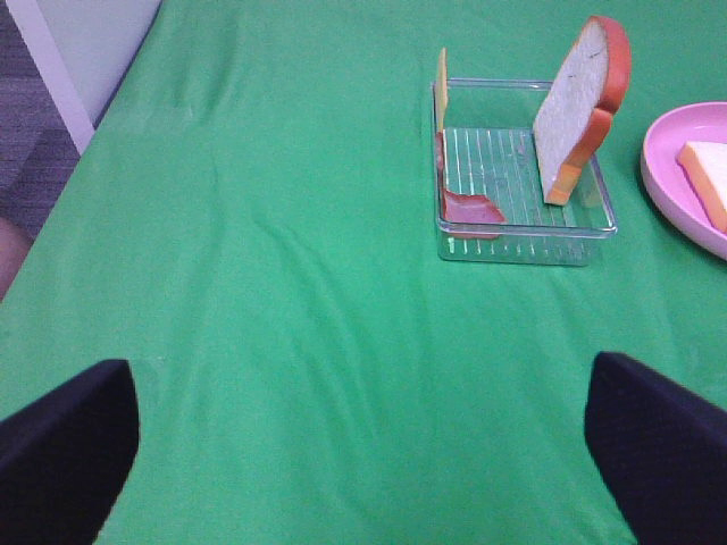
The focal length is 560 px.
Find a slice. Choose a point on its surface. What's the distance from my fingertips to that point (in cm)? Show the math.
Where the fingertips would meet: pixel (360, 394), depth: about 12.1 cm
Slice: pixel (574, 118), depth: about 45.9 cm
Ahead = object depth - fingertip depth = 45.9 - 12.1 = 33.8 cm
Right of the fingertips: about 17.3 cm
Down from the fingertips: about -13.7 cm
Total distance = sqrt(ahead^2 + right^2 + down^2) = sqrt(33.8^2 + 17.3^2 + (-13.7)^2) = 40.4 cm
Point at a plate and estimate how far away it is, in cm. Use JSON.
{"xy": [693, 122], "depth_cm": 54.9}
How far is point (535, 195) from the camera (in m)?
0.506
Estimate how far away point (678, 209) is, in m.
0.456
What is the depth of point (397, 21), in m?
0.703
